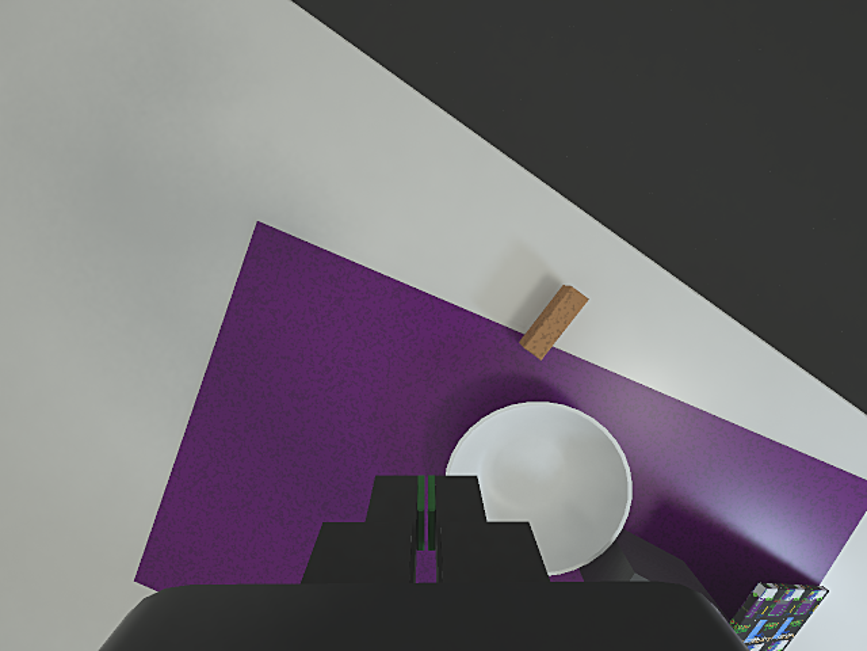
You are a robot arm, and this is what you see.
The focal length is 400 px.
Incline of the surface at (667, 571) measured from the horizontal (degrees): 90
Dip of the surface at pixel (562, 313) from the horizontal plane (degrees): 1
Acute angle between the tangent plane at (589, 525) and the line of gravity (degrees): 39
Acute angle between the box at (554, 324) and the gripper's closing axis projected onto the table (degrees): 54
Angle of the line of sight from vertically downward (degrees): 8
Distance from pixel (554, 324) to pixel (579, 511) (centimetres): 16
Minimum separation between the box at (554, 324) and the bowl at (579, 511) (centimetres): 3
